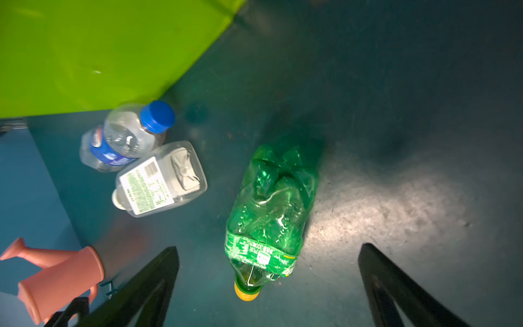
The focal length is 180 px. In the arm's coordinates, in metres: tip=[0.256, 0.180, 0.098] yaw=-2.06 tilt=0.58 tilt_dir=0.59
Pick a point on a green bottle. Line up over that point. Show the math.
Green bottle: at (274, 200)
Going straight down, the gripper lands at: (285, 219)
Offset right in the image ≈ -0.008 m
Offset up in the image ≈ 0.011 m
Image right, in the arm's axes = (cos(yaw), sin(yaw)) = (cos(-2.06), sin(-2.06)) = (-0.470, -0.883)
Image up, in the arm's axes = (-sin(yaw), cos(yaw)) = (0.883, -0.470)
Move = offset right × image right + offset up × image up = -0.008 × (-0.470, -0.883) + 0.011 × (0.883, -0.470) = (0.013, 0.002) m
Goal = tip + move = (0.256, 0.180) + (0.013, 0.002) = (0.269, 0.182) m
Distance to move = √(0.013² + 0.002²) = 0.013 m
Lined up to begin with (within 0.02 m)? 0.013 < 0.02, so yes
